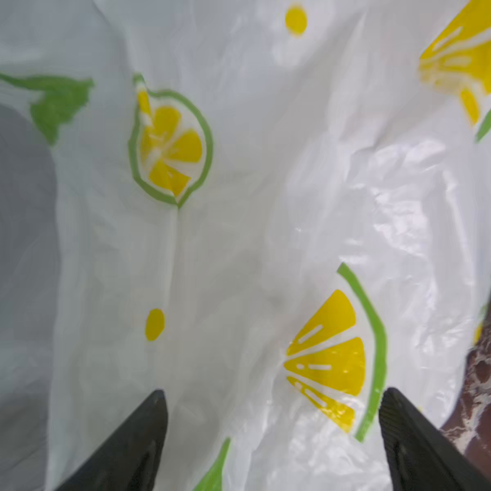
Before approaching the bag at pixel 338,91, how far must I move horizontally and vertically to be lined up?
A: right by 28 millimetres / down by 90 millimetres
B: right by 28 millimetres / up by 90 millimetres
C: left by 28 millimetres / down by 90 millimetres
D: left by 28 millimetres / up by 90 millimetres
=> B
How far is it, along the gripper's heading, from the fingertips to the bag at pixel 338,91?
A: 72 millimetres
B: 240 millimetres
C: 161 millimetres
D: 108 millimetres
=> A
